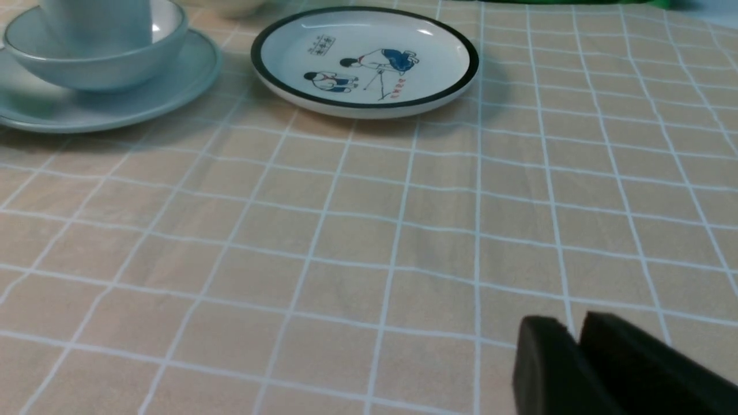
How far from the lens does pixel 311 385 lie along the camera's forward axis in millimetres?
241

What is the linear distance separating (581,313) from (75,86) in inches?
14.41

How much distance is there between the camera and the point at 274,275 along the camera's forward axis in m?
0.29

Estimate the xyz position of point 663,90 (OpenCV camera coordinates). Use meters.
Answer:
(0.254, -0.113, 0.469)

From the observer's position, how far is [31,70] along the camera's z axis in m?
0.37

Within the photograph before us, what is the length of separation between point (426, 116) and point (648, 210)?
0.573 feet

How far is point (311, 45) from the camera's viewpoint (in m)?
0.48

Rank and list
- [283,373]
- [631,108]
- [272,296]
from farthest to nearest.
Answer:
[631,108]
[272,296]
[283,373]

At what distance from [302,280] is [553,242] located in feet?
0.50

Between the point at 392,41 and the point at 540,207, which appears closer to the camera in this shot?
the point at 540,207

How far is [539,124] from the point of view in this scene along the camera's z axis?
418 millimetres

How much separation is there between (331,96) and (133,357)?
252mm

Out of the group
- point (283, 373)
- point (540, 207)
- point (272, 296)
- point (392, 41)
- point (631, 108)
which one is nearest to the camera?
point (283, 373)

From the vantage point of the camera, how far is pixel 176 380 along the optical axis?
24.0cm

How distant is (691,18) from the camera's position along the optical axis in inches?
23.37

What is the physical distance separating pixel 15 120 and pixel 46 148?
0.03 m

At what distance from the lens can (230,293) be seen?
278mm

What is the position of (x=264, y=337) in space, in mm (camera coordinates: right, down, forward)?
(-57, 60, 259)

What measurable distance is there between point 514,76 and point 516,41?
0.08 meters

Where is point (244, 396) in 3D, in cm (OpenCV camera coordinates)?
(-6.1, 8.1, 23.6)

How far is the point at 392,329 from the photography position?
0.872 ft

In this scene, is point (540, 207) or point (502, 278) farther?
point (540, 207)

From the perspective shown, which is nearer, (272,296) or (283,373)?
(283,373)
